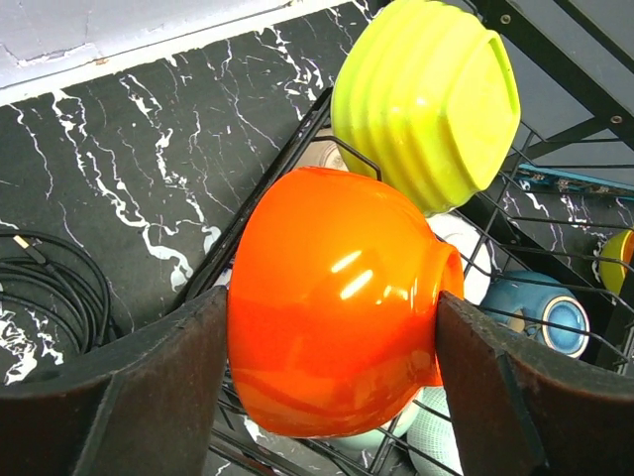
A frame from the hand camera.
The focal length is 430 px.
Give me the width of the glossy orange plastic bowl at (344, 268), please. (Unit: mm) Roughly 67 millimeters.
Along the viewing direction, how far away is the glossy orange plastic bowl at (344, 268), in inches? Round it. Approximately 5 inches.
